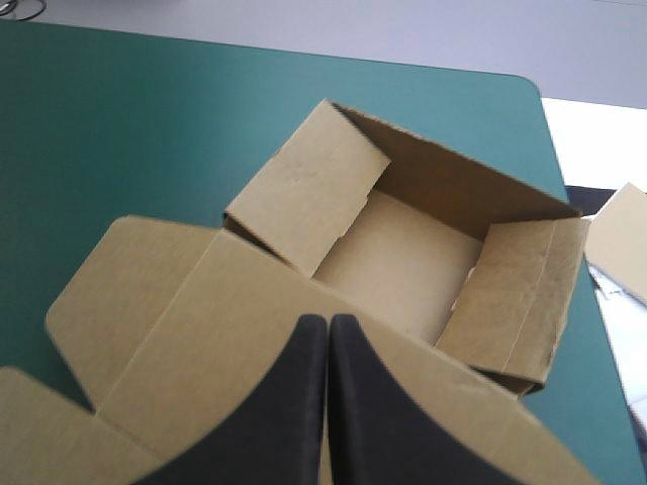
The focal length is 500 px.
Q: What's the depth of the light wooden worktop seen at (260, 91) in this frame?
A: I can't see the light wooden worktop here.
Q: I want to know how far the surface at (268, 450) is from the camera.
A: 67 mm or so.
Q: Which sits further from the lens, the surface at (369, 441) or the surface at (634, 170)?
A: I'd go with the surface at (634, 170).
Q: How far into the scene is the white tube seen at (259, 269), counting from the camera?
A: This image doesn't seem to have a white tube in it.
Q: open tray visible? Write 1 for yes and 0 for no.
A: 1
